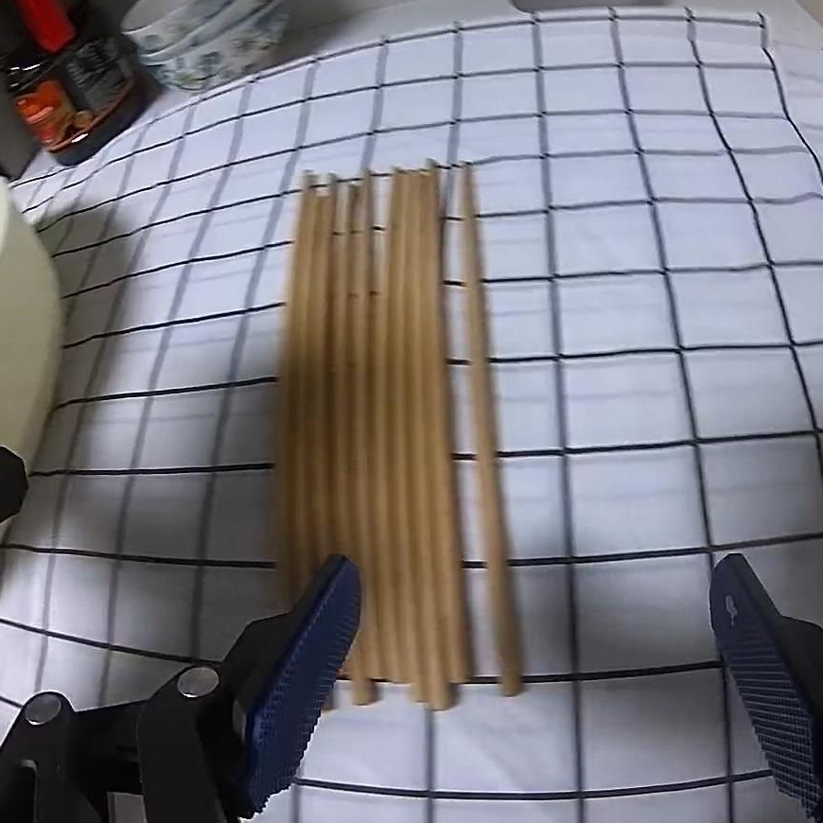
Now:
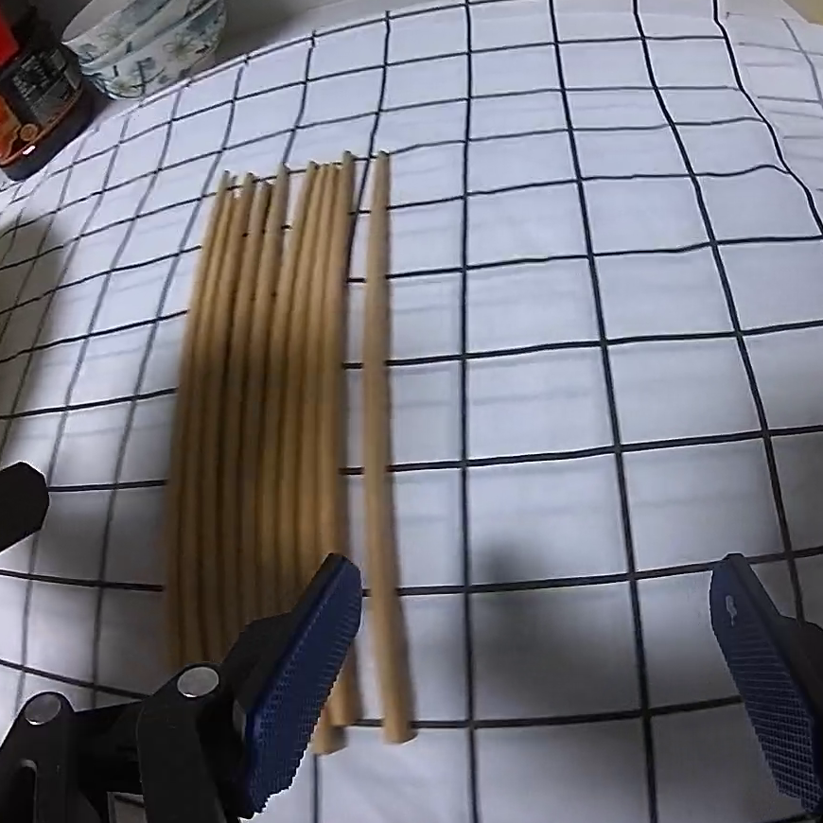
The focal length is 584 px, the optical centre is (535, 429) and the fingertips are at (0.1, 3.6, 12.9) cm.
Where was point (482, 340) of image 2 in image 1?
[573, 343]
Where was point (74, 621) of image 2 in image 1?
[169, 599]
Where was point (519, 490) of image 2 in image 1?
[613, 475]
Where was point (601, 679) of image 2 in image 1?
[686, 638]
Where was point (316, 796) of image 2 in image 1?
[431, 749]
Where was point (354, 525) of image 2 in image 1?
[468, 505]
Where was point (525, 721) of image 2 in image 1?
[624, 673]
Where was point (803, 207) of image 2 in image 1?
out of view
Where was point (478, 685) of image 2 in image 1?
[581, 644]
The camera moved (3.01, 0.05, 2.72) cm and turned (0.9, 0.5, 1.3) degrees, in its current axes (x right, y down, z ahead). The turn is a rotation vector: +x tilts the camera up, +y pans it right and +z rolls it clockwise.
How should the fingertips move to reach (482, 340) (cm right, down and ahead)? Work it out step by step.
In image 1: (573, 343)
Lens distortion: small
Corrected for the turn = (573, 343) rotated by (-0.9, -0.5, -1.3) degrees = (566, 352)
Shift in x = 566 - 482 = 84 px
Pixels from centre = 566 - 535 = 31 px
Depth = (focal length * move right - pixels from centre * move ahead) / shift = (584 * 3.01 - 31 * 2.72) / 84 = (1757.84 - 84.32) / 84 = 1673.52 / 84 = 19.9 cm
Right of the camera = (x - centre x) * depth / focal length = (482 - 535) * 19.9 / 584 = -1.8 cm
Down from the camera = (y - centre y) * depth / focal length = (340 - 429) * 19.9 / 584 = -3.0 cm
From the fingertips = (right, down, depth) - fingertips = (-1.8, -3.0, 19.9) - (0.1, 3.6, 12.9) = (-1.9, -6.6, 7.0) cm
Would the fingertips close on that exact spot? no
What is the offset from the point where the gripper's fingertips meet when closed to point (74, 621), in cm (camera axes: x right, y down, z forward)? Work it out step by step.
In image 1: (169, 599)
Lens distortion: too large to triangulate
Depth: about 15.8 cm
Right of the camera: about -17.2 cm
Down from the camera: about 7.2 cm
From the fingertips = (right, down, depth) - fingertips = (-17.2, 7.2, 15.8) - (0.1, 3.6, 12.9) = (-17.3, 3.6, 2.9) cm
Would the fingertips close on that exact spot? no
